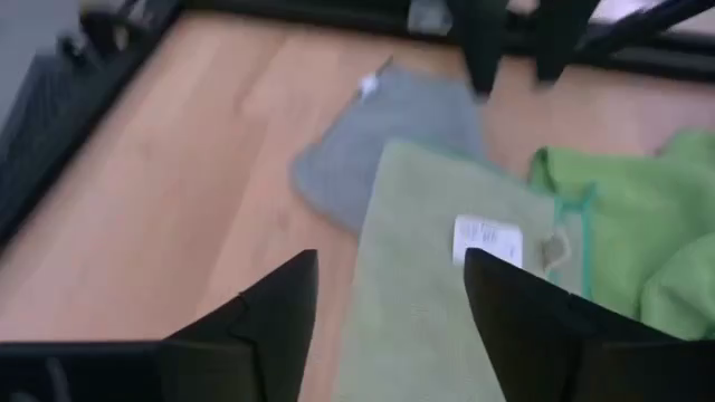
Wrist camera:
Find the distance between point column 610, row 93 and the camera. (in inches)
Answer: Depth: 16 in.
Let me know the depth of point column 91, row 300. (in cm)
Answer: About 26 cm.
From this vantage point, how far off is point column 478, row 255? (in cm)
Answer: It's roughly 10 cm from the lens.
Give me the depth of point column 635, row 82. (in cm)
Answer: Depth: 42 cm.
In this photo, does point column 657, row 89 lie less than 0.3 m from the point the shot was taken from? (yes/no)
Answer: No
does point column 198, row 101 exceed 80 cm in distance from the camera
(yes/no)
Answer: No
